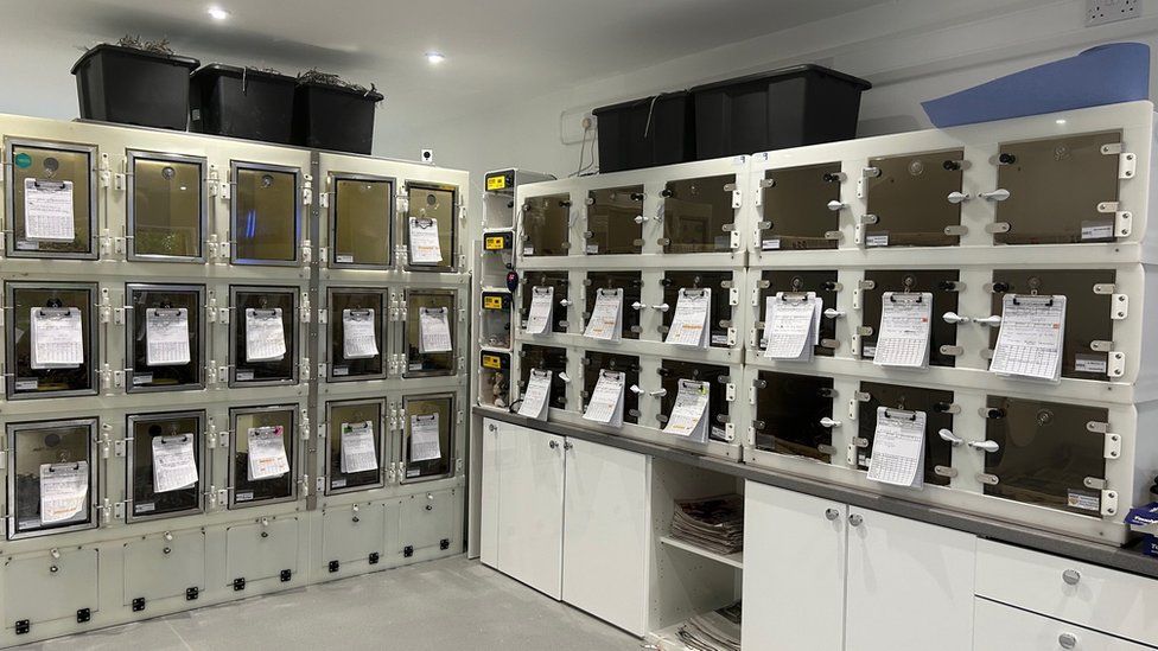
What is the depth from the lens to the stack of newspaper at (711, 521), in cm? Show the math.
Edges: (670, 524), (743, 524)
Real size across the view ≈ 31.5 cm
Apparent size = 743 − 670 = 73 px
Focal length ≈ 790 px
Distance = focal length × real size ÷ apparent size = 790 × 31.5 ÷ 73 = 340.9 cm
